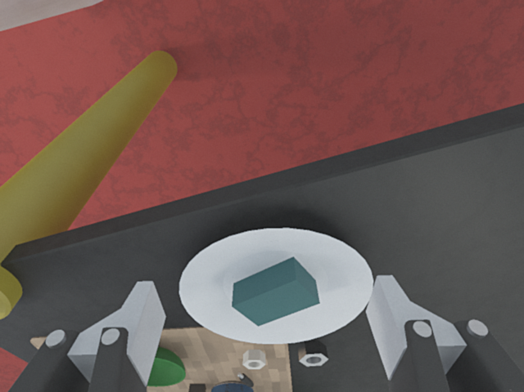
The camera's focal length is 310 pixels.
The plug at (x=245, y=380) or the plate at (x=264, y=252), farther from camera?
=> the plug
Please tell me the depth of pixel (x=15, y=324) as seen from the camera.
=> about 14.3 inches
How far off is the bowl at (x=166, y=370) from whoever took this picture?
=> about 16.4 inches
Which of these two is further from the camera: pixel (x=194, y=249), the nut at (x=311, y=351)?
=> the nut at (x=311, y=351)
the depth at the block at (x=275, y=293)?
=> about 10.8 inches
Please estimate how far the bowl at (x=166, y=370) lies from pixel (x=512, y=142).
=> about 18.1 inches
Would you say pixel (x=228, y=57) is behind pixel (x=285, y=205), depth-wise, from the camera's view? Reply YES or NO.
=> YES
